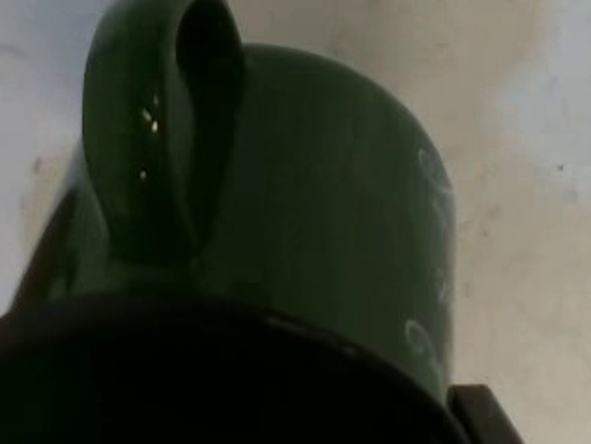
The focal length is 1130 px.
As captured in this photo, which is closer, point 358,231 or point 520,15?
point 358,231

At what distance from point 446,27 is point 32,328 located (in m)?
0.152

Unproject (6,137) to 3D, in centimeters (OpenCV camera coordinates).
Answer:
(-7.6, -2.2, 29.4)

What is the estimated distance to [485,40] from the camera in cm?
26.6

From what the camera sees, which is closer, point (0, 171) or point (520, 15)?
point (520, 15)

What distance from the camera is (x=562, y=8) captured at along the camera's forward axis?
0.854 ft

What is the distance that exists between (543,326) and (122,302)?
6.84 inches

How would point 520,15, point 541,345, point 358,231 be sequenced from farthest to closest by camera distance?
point 541,345 > point 520,15 > point 358,231

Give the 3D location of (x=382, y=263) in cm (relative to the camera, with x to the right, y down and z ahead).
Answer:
(1.2, 0.6, 16.2)

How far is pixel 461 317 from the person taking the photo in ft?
0.956

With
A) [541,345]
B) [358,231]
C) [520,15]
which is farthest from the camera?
[541,345]

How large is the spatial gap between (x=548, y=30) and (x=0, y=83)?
136 mm

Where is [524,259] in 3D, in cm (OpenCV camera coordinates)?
(5.6, 0.9, 28.3)

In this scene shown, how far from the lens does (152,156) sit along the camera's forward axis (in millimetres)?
137

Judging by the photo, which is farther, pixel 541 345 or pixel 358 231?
pixel 541 345

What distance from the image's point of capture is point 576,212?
277 mm

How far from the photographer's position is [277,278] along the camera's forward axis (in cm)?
14.6

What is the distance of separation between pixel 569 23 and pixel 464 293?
71 millimetres

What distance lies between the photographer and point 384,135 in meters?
0.187

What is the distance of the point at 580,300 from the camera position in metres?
0.285

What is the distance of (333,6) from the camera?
0.880 ft

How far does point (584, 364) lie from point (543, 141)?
0.060 metres
